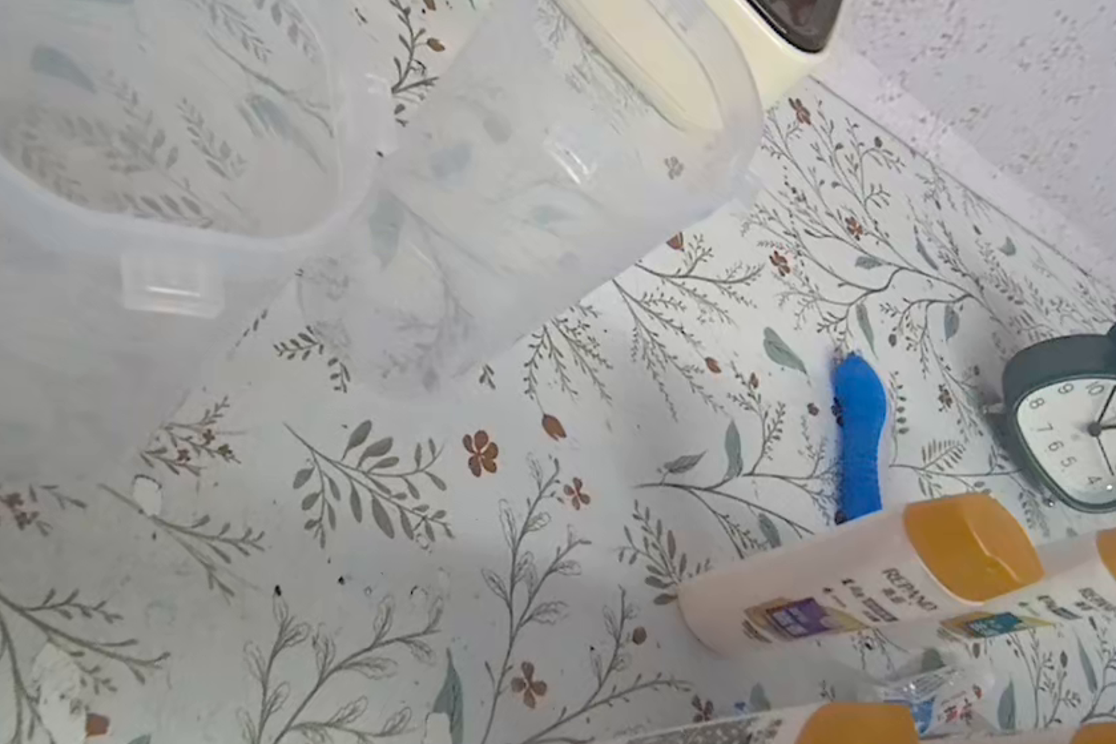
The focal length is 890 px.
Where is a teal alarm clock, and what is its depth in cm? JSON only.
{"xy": [1102, 419], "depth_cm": 50.3}
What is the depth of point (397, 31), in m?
0.376
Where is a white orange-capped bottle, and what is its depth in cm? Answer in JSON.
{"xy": [915, 563], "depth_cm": 28.8}
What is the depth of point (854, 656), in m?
0.394
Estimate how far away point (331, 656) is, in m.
0.274
